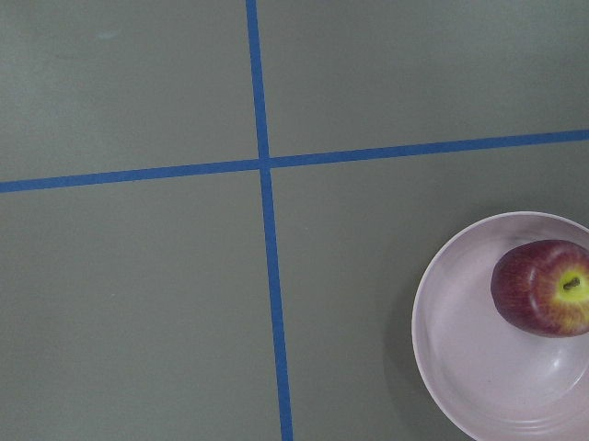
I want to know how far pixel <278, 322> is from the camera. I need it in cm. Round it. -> ~38 centimetres
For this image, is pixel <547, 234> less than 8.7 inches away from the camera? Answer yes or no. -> No
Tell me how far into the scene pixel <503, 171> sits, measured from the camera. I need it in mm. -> ~392 millimetres
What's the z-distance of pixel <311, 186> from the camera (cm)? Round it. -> ~39 centimetres
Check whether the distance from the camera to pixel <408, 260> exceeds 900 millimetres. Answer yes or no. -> No
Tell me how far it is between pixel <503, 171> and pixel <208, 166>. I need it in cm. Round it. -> ~27 centimetres
